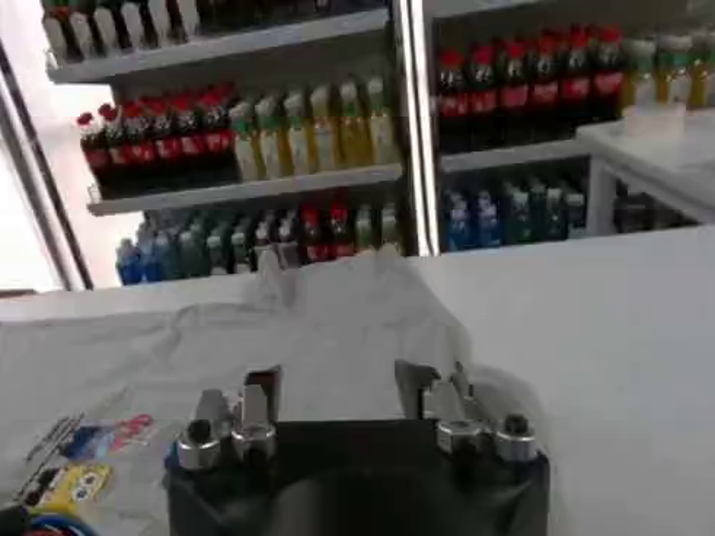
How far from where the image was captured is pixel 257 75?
148.8 cm

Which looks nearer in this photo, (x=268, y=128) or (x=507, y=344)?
(x=507, y=344)

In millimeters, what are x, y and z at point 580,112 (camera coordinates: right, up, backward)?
(541, 377, -1206)

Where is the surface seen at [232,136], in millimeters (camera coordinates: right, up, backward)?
(-333, 348, -1266)

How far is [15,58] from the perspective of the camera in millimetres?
1789

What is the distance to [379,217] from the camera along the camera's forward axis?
4.589ft

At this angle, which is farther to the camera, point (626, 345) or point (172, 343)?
point (172, 343)

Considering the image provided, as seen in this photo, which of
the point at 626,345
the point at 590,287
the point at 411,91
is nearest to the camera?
the point at 626,345

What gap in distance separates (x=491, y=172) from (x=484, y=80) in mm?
322

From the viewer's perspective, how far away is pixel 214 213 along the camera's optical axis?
152.8 cm

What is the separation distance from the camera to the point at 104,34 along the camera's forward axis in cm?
119.5

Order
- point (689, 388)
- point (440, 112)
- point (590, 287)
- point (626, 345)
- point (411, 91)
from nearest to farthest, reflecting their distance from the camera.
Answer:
point (689, 388) → point (626, 345) → point (590, 287) → point (411, 91) → point (440, 112)

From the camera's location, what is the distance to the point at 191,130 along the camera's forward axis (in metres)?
1.261

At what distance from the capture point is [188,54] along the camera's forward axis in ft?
3.848

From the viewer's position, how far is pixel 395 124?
1233 mm

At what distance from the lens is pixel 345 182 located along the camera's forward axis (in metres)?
1.253

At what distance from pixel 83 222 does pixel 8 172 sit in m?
0.382

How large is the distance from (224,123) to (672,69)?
3.546 feet

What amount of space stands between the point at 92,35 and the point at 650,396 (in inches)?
55.80

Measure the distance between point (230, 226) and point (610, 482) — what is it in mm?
1333

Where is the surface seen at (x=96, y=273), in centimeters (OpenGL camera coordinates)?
(-119.3, -2.3, -213.0)

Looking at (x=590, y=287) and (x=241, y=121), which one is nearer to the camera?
(x=590, y=287)

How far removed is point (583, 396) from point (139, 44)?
1307 millimetres
